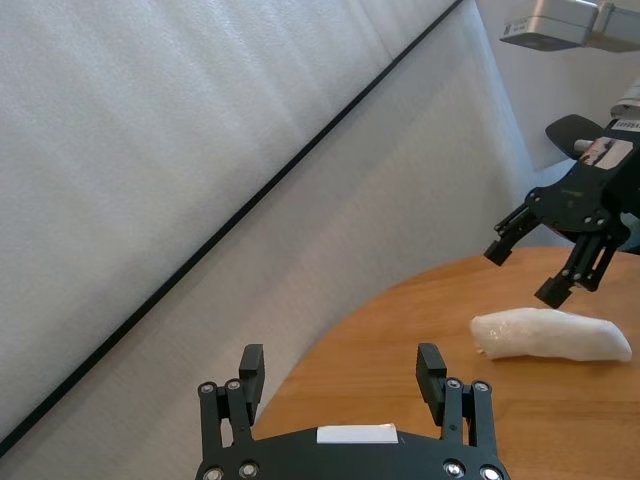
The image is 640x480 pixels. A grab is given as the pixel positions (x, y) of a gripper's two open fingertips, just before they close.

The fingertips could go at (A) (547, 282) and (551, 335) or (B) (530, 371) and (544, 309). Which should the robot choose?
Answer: B

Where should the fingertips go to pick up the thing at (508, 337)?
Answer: [[544, 307], [547, 375]]

